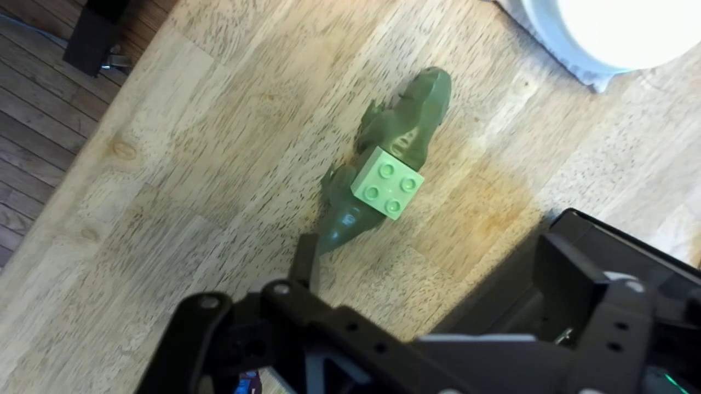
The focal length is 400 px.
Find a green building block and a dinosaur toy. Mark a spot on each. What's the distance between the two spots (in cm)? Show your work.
Green building block: pixel (388, 183), depth ≈ 23.9 cm
Dinosaur toy: pixel (408, 123), depth ≈ 25.0 cm
Offset in the image plane ≈ 4.0 cm
Depth offset = 25.0 - 23.9 = 1.1 cm
Distance = sqrt(offset in the image plane^2 + depth offset^2) = sqrt(4.0^2 + 1.1^2) = 4.1 cm
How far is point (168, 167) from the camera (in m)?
0.284
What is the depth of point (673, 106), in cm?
33.5
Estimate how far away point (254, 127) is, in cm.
28.6
